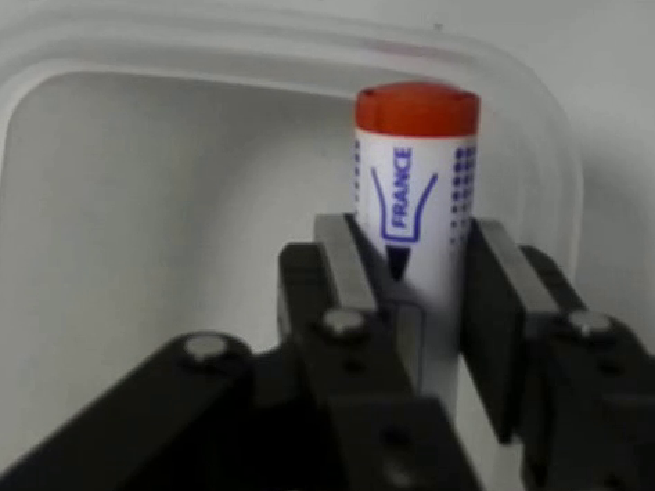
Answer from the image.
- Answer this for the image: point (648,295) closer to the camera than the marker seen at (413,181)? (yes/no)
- no
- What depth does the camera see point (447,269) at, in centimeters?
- 16.3 centimeters
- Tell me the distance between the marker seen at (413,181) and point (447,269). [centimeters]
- 1.5 centimeters
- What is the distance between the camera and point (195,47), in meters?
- 0.201 meters
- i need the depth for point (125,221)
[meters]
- 0.205 meters
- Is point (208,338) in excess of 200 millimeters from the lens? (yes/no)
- no
